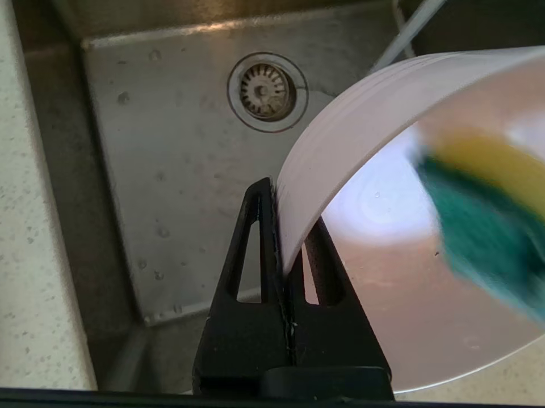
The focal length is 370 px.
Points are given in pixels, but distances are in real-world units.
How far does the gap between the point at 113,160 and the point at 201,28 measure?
0.733 feet

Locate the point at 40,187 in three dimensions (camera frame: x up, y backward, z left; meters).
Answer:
(0.011, -0.241, 0.162)

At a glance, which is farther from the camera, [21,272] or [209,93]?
[209,93]

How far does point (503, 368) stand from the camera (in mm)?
334

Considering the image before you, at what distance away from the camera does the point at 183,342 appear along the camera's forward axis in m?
0.430

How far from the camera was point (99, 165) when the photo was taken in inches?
17.33

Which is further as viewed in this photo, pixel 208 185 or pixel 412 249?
pixel 208 185

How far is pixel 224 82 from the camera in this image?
51.1cm

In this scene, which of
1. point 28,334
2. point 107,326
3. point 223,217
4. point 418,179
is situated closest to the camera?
point 418,179

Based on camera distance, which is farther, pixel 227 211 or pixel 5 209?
pixel 227 211

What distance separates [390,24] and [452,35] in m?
0.111

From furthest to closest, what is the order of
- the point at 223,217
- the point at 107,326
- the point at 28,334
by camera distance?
the point at 223,217, the point at 107,326, the point at 28,334

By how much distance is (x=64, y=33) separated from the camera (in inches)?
16.12

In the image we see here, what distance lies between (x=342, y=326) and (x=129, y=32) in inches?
20.18

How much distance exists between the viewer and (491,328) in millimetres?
169

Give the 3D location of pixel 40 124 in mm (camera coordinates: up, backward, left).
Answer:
(59, -258, 173)

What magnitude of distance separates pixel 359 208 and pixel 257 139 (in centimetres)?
36.2

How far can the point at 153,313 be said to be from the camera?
44.8cm

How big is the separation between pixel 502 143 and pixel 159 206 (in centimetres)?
39.7

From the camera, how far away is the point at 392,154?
0.159m

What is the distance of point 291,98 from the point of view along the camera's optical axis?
0.534m

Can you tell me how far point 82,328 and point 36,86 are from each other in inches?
7.43

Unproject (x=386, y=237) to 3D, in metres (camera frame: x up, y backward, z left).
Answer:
(-0.016, -0.179, -0.053)
